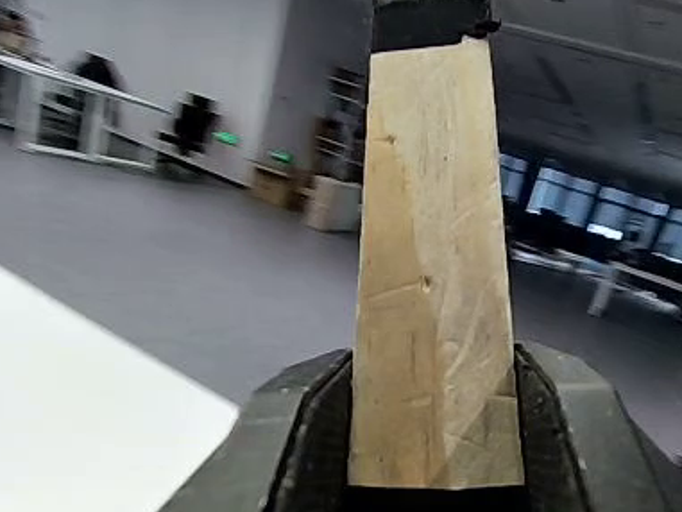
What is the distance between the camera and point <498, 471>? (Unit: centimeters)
Approx. 8.1 cm.
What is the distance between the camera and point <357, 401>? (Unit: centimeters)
Approx. 9.0 cm.
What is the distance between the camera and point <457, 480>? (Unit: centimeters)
Approx. 8.1 cm.
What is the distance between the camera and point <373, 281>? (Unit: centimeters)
Approx. 10.1 cm.
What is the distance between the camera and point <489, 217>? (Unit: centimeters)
Approx. 10.3 cm.
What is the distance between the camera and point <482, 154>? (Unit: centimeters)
Approx. 11.0 cm.
